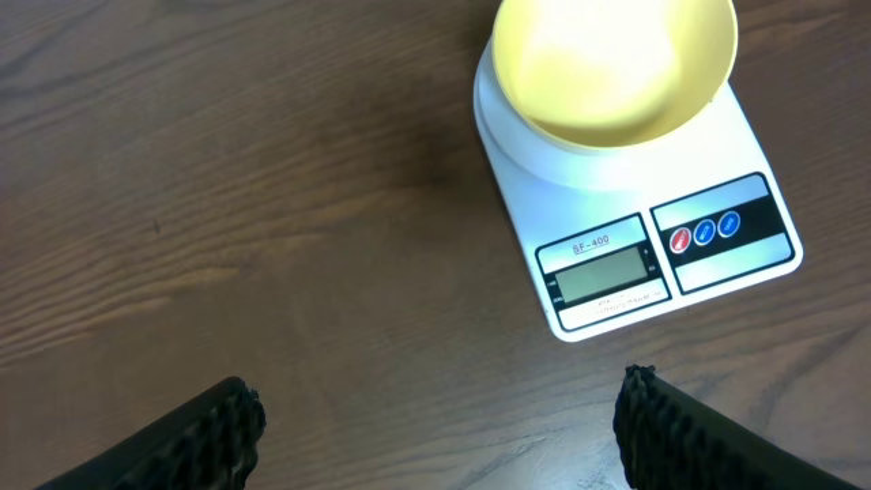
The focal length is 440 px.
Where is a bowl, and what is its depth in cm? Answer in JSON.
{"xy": [613, 61], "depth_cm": 26.4}
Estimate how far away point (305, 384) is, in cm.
30.9
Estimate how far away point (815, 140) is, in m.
0.27
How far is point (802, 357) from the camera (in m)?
0.26
